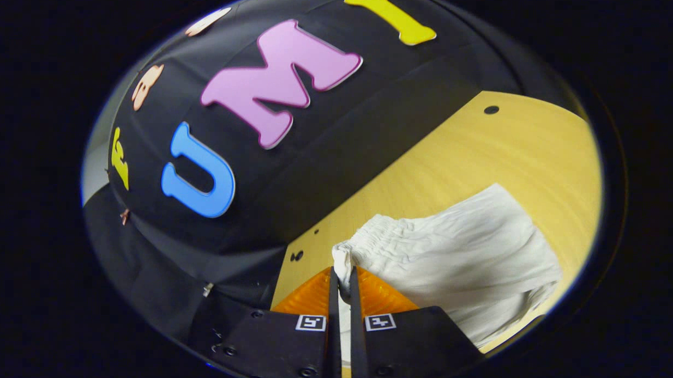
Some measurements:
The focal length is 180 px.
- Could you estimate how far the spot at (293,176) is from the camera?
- Its depth is about 45.2 centimeters.
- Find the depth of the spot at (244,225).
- About 51.4 centimeters from the camera.
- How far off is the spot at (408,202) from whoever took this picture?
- Looks like 35.9 centimeters.
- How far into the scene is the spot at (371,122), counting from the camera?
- Somewhere near 39.9 centimeters.
